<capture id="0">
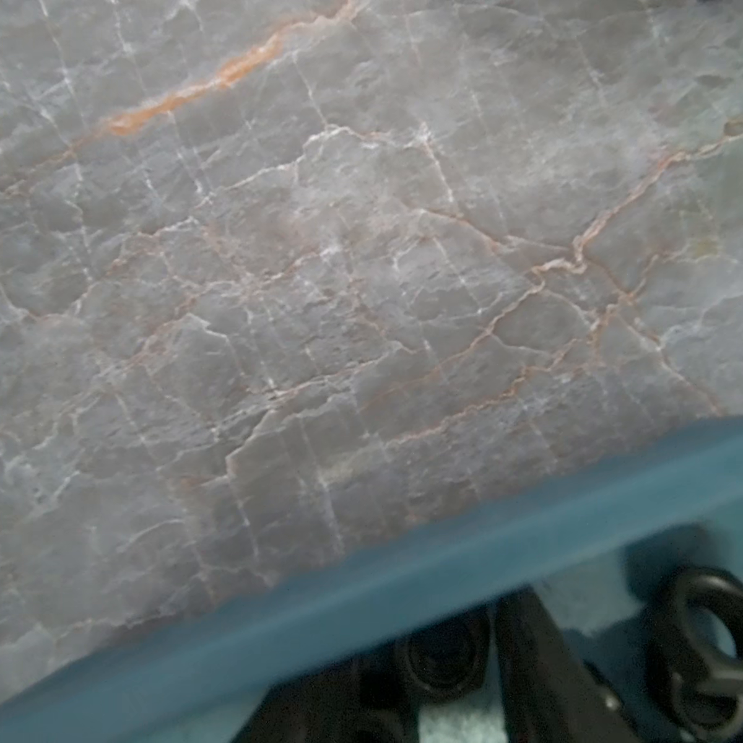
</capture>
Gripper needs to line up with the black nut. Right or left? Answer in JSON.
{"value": "right"}
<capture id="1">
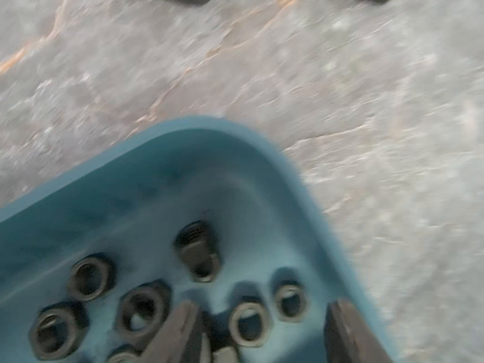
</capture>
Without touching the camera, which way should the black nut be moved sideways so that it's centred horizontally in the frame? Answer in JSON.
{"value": "right"}
